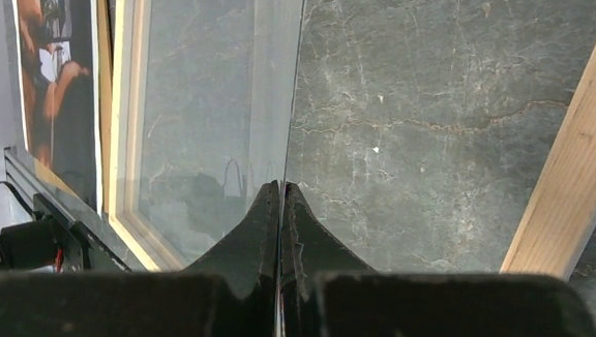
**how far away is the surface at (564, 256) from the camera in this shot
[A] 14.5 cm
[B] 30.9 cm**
[A]

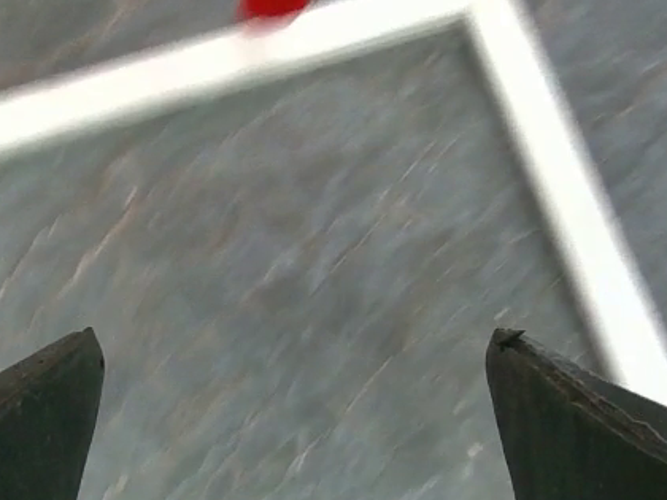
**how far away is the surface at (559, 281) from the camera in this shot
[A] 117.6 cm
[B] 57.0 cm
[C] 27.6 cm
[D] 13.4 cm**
[C]

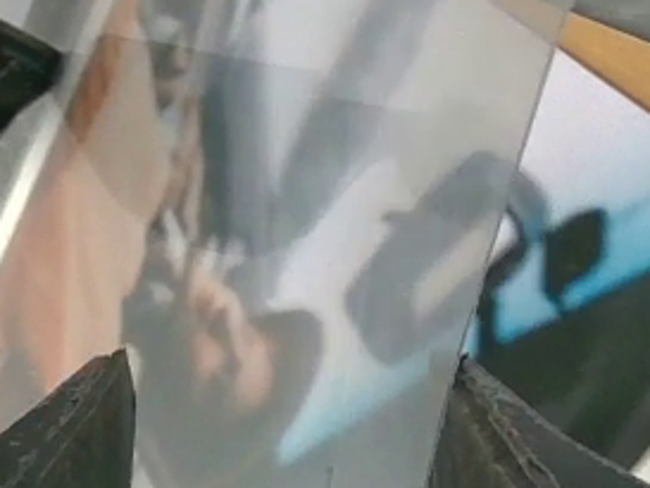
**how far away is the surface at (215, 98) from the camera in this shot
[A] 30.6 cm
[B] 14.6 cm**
[A]

